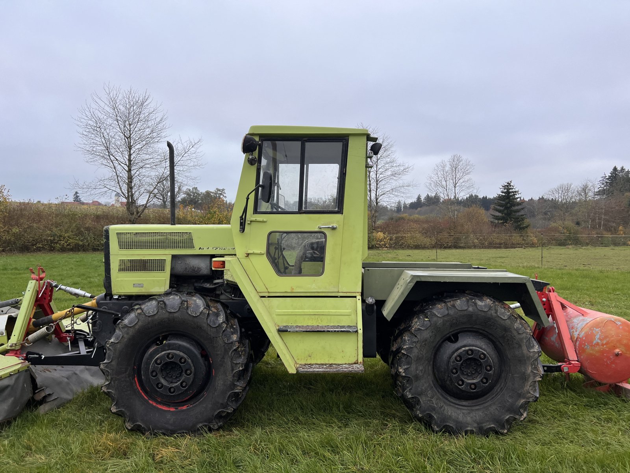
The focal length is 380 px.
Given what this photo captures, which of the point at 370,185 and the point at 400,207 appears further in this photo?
the point at 400,207

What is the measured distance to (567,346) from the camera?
3.57 meters

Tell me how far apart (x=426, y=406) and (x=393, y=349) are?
521 millimetres

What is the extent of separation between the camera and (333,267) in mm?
3471

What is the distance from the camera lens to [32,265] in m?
14.5

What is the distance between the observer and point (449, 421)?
322 centimetres

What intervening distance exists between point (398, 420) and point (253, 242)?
208 cm

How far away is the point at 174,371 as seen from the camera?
3.30m

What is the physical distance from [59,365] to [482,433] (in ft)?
13.7

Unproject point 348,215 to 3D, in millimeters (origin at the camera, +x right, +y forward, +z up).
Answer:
(301, 3467, 194)

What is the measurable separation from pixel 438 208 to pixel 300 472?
44.0 m

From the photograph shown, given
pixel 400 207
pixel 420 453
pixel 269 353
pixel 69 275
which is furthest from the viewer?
pixel 400 207

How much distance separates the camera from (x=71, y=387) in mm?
4020

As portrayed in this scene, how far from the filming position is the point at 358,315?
3.42m

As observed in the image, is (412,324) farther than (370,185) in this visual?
No

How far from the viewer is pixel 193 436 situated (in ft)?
10.5

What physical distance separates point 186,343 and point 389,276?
1.99 m

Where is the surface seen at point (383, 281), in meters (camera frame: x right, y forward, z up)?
(0.68, 3.79, -0.45)

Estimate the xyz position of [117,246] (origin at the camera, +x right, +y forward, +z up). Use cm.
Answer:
(-191, 370, -10)

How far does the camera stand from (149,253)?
3.70 m

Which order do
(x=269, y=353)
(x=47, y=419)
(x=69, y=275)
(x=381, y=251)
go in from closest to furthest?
(x=47, y=419), (x=269, y=353), (x=69, y=275), (x=381, y=251)

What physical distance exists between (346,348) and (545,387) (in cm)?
231

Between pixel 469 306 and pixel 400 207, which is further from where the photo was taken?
pixel 400 207
